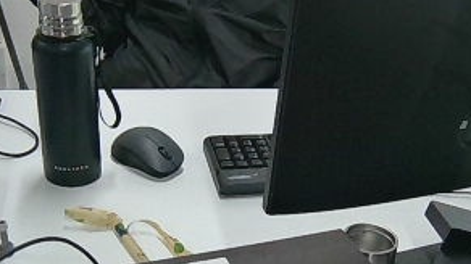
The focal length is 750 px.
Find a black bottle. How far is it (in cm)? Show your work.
Position in the image: (62, 45)
Endpoints: (38, 90), (96, 87)
Apparent span = √((96 - 38)² + (90 - 87)²) = 58 px
Actual span ≈ 6.6 cm
Depth = focal length · actual span / apparent span = 750 · 6.6 / 58 = 85.3 cm
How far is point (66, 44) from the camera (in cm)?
83.1
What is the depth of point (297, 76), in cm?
56.3
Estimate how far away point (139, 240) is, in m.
0.825
